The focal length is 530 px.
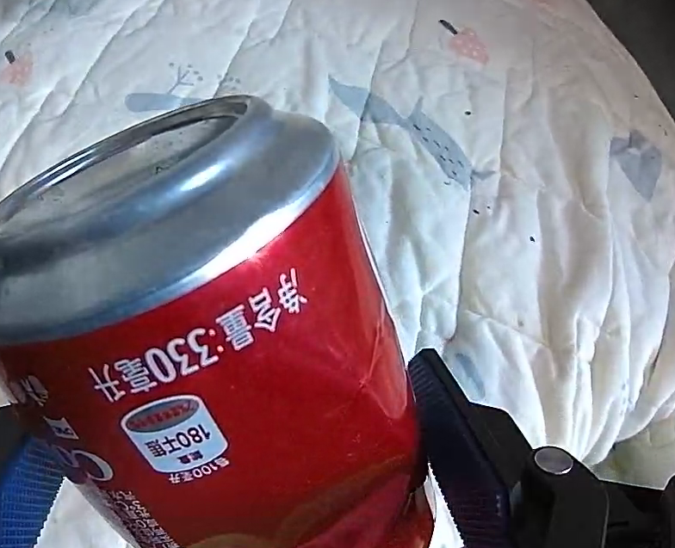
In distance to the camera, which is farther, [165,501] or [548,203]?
[548,203]

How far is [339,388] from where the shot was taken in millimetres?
78

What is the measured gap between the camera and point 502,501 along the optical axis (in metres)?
0.076

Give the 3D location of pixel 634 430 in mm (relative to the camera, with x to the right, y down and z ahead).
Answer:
(147, 78, 221)

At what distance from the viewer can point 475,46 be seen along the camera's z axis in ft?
0.942

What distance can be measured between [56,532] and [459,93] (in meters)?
0.283

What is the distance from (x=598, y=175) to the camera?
253 mm

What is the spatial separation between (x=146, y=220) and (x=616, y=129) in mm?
292

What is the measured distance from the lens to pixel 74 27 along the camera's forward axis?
27.2 centimetres

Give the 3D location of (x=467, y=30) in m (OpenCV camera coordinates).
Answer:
(0.084, -0.144, 0.292)

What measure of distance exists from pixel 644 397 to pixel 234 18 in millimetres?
300

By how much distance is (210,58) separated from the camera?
26.8 centimetres

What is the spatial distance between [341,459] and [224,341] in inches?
1.25

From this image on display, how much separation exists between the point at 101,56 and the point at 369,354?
0.266m

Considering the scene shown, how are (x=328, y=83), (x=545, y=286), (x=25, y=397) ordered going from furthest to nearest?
(x=328, y=83) → (x=545, y=286) → (x=25, y=397)

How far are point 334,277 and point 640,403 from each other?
0.211 metres

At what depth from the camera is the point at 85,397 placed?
0.062m

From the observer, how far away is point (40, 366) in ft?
0.198

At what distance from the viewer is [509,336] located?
0.218 metres

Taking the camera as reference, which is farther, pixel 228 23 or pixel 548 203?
pixel 228 23

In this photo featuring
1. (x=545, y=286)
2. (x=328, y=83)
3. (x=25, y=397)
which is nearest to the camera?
(x=25, y=397)

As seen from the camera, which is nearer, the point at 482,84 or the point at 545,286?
the point at 545,286

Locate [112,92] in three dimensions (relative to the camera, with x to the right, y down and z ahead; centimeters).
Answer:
(-11.9, -9.7, 25.4)
